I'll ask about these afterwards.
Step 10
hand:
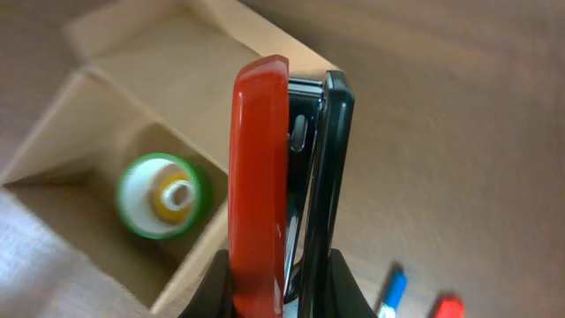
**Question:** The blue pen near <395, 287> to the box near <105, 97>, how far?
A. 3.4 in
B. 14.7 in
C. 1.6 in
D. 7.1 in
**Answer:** B.

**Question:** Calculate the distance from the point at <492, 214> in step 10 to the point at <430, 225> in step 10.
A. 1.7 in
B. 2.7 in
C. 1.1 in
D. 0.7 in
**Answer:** B.

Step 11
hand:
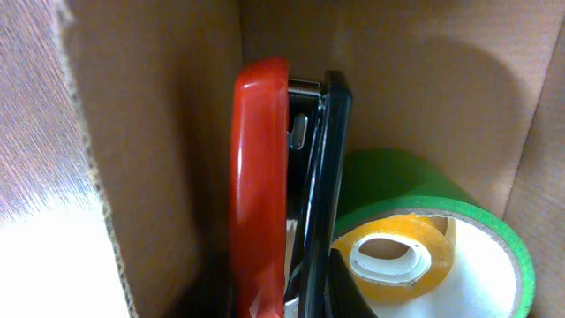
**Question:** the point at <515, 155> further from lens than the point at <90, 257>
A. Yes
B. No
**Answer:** B.

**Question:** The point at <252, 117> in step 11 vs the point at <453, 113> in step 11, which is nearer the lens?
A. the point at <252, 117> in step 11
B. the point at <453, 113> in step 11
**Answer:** A.

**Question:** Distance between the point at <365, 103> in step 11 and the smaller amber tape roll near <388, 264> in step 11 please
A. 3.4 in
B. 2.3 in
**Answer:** A.

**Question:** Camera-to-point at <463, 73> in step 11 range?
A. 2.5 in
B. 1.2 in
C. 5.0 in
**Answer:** C.

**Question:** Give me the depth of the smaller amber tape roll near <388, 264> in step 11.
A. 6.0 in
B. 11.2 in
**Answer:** A.

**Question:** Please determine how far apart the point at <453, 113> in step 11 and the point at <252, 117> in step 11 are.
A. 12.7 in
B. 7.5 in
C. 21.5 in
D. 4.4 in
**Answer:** D.

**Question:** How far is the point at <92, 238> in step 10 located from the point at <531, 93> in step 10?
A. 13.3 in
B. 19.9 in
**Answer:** B.

